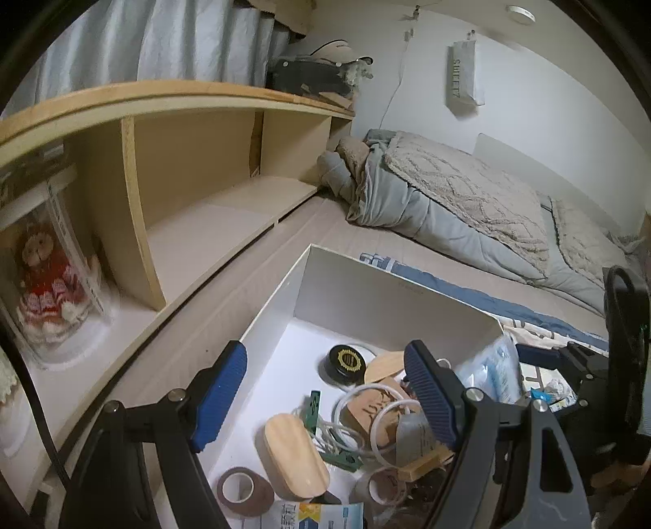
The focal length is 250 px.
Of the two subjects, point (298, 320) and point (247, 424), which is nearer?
point (247, 424)

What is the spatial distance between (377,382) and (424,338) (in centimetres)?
9.0

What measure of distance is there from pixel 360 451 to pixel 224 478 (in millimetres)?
131

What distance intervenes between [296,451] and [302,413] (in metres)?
0.05

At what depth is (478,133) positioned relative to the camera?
79.5 centimetres

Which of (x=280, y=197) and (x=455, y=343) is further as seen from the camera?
(x=280, y=197)

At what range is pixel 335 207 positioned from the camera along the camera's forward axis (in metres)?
0.75

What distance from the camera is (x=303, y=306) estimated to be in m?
0.33

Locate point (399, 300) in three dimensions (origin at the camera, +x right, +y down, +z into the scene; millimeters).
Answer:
(91, 24, 288)

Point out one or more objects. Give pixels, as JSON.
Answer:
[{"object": "white cable", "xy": [374, 434]}]

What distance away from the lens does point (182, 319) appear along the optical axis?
325 millimetres

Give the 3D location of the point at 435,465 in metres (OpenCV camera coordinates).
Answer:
(0.099, 0.164, 0.160)

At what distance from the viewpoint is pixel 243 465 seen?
0.558 ft

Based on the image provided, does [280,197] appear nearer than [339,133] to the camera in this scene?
Yes

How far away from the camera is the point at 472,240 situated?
0.64 m

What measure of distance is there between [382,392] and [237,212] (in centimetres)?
50.5

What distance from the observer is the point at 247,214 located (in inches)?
22.13

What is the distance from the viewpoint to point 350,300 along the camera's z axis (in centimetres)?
30.5
